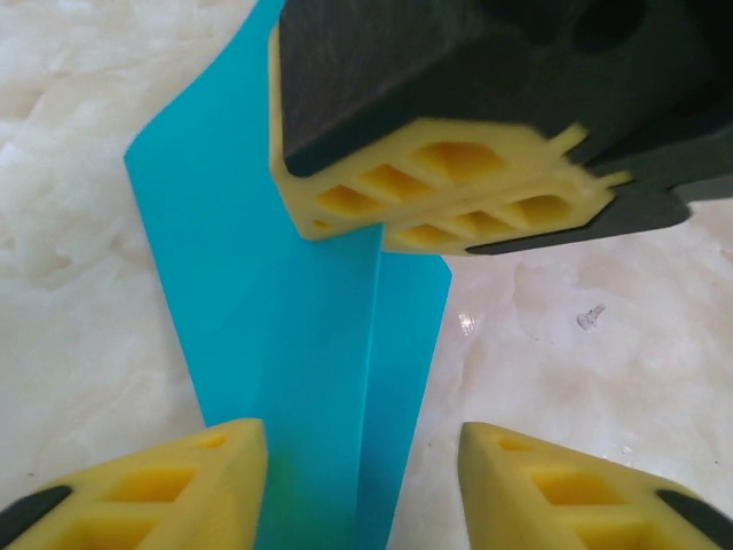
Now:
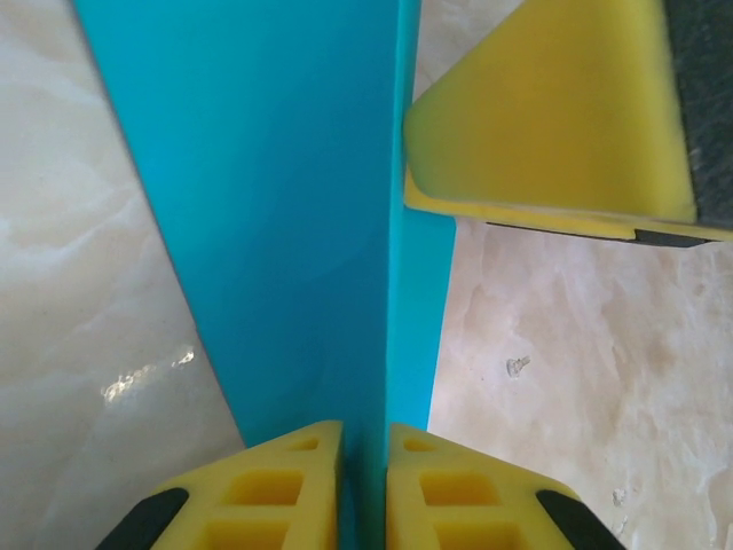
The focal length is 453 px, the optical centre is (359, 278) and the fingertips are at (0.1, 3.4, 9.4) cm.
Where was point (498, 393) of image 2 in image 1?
[577, 349]
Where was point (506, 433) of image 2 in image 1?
[600, 383]
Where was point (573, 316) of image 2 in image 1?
[649, 244]
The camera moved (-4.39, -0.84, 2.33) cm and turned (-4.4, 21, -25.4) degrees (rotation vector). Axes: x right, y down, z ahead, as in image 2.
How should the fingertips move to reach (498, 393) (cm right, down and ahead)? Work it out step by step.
In image 1: (577, 349)
Lens distortion: small
Without the rotation = (577, 349) rotated by (4.4, -21, 25.4) degrees = (362, 354)
Disparity in x = 362 - 498 = -136 px
Pixels from centre = 362 - 359 = 3 px
Depth = (focal length * move right - pixels from centre * move ahead) / disparity = (453 * (-4.39) - 3 * 2.33) / (-136) = (-1988.67 - 6.99) / (-136) = -1995.66 / (-136) = 14.7 cm
Right of the camera = (x - centre x) * depth / focal length = (498 - 359) * 14.7 / 453 = 4.5 cm
Down from the camera = (y - centre y) * depth / focal length = (393 - 278) * 14.7 / 453 = 3.7 cm
From the fingertips = (right, down, depth) - fingertips = (4.5, 3.7, 14.7) - (0.1, 3.4, 9.4) = (4.4, 0.3, 5.3) cm
Is that point where the fingertips would close? no
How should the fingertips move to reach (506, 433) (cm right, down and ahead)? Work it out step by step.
In image 1: (600, 383)
Lens distortion: small
Without the rotation = (600, 383) rotated by (4.4, -21, 25.4) degrees = (366, 388)
Disparity in x = 366 - 506 = -140 px
Pixels from centre = 366 - 359 = 7 px
Depth = (focal length * move right - pixels from centre * move ahead) / disparity = (453 * (-4.39) - 7 * 2.33) / (-140) = (-1988.67 - 16.31) / (-140) = -2004.98 / (-140) = 14.3 cm
Right of the camera = (x - centre x) * depth / focal length = (506 - 359) * 14.3 / 453 = 4.6 cm
Down from the camera = (y - centre y) * depth / focal length = (433 - 278) * 14.3 / 453 = 4.9 cm
From the fingertips = (right, down, depth) - fingertips = (4.6, 4.9, 14.3) - (0.1, 3.4, 9.4) = (4.5, 1.5, 4.9) cm
Is that point where the fingertips would close? no
